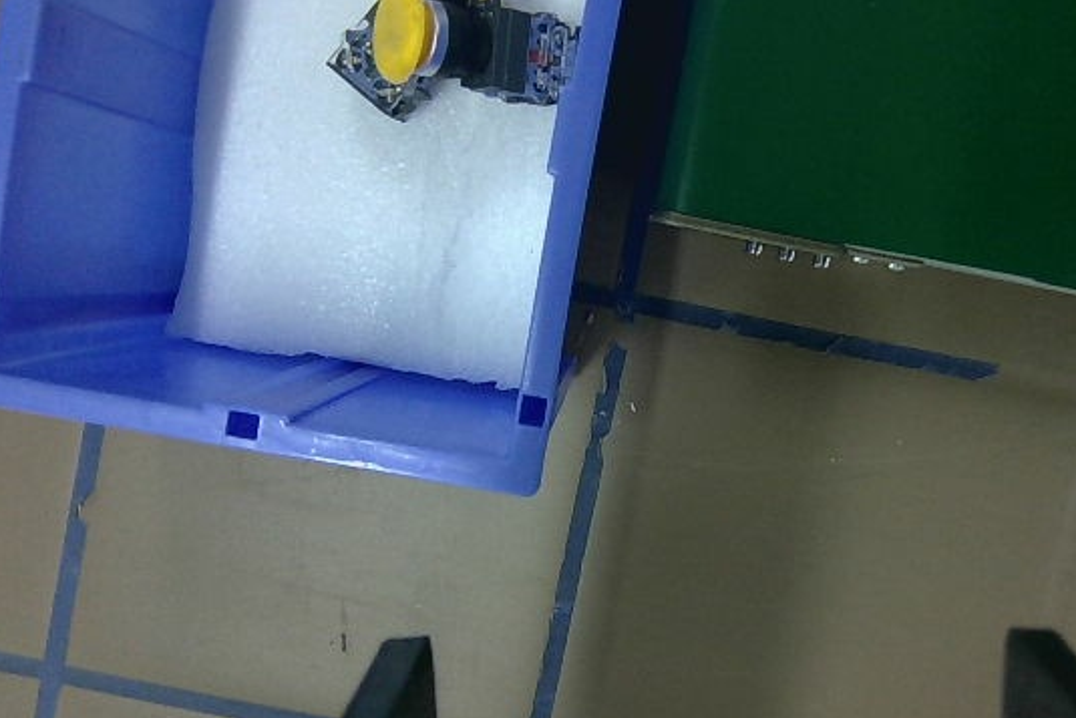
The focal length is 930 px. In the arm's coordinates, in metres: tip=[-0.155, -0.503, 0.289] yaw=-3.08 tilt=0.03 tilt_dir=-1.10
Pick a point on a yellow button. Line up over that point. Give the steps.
Yellow button: at (403, 17)
Where the gripper would land: (673, 396)
Gap right in the image ~ -0.107 m
Gap up in the image ~ 0.162 m
Image right, in the arm's axes = (cos(yaw), sin(yaw)) = (cos(-3.08), sin(-3.08)) = (-0.998, -0.062)
Image up, in the arm's axes = (-sin(yaw), cos(yaw)) = (0.062, -0.998)
Move = gap right * image right + gap up * image up = -0.107 * (-0.998, -0.062) + 0.162 * (0.062, -0.998) = (0.117, -0.155) m
Goal = tip + move = (-0.155, -0.503) + (0.117, -0.155) = (-0.038, -0.658) m
Length of the move = sqrt(0.117**2 + (-0.155)**2) = 0.194 m
Lined up before moving (within 0.02 m)? 0.194 >= 0.02, so no
